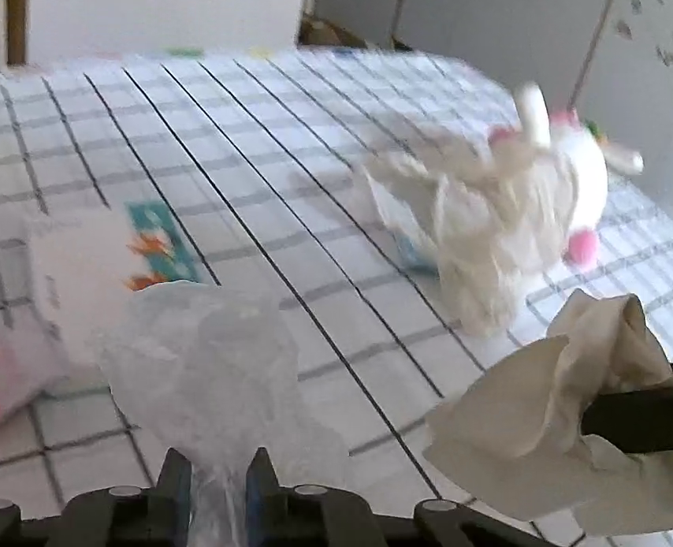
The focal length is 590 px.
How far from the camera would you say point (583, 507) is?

171 mm

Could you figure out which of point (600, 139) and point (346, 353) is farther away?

point (600, 139)

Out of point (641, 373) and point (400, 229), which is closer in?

point (641, 373)

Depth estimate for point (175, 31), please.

1239 mm

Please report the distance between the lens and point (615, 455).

163 mm

